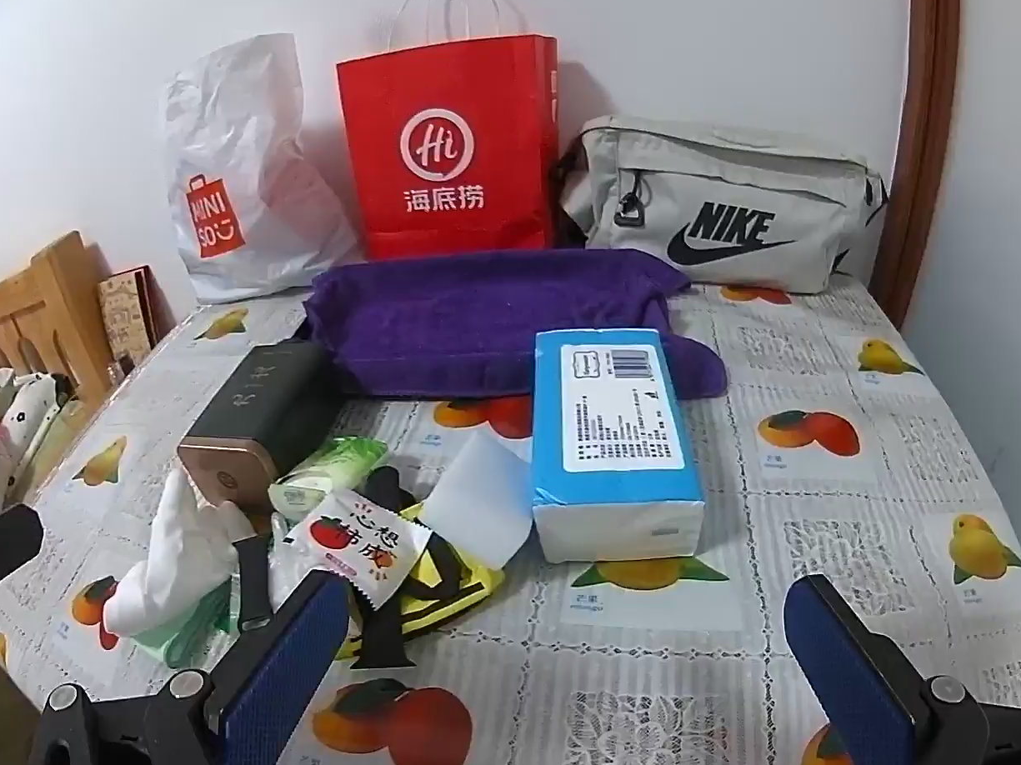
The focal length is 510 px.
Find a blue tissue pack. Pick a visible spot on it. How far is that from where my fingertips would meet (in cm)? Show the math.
Where the fingertips would meet: at (571, 569), depth ≈ 12.9 cm
Blue tissue pack: at (612, 429), depth ≈ 28.4 cm
Forward = object depth - fingertip depth = 28.4 - 12.9 = 15.5 cm
Right of the fingertips ≈ 2.4 cm
Down from the fingertips ≈ -3.6 cm
Distance = √(forward² + right² + down²) = √(15.5² + 2.4² + (-3.6)²) = 16.1 cm
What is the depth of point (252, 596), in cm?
24.7
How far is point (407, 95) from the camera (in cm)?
44.6
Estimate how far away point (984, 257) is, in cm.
44.1
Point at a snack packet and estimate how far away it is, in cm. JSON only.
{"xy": [353, 542], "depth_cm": 24.6}
